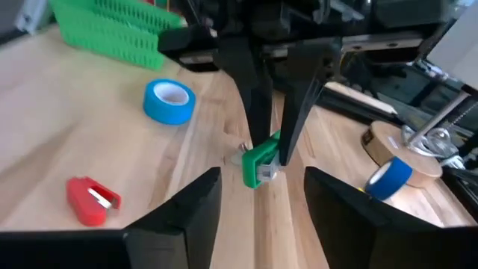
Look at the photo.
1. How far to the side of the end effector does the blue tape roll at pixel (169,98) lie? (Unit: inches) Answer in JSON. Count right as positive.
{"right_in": -4}
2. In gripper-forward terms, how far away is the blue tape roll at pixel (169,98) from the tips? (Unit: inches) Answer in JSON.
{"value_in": 8}
